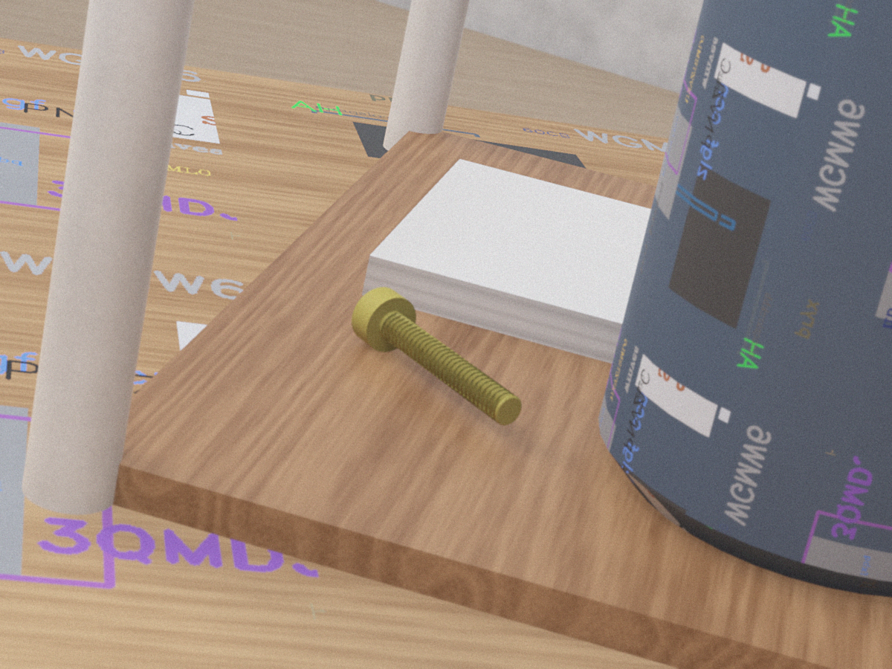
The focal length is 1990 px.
The bolt at 399,331 sits deeper in the scene than the spot at pixel 780,148, by 3 inches.
The camera is separated from the spot at pixel 213,110 by 21 inches.
The spot at pixel 22,219 is at a depth of 17 inches.
The direct distance between the spot at pixel 22,219 and the bolt at 399,331 works out to 4 inches.
The spot at pixel 246,537 appears at a camera distance of 12 inches.
The camera is separated from the spot at pixel 122,183 by 12 inches.
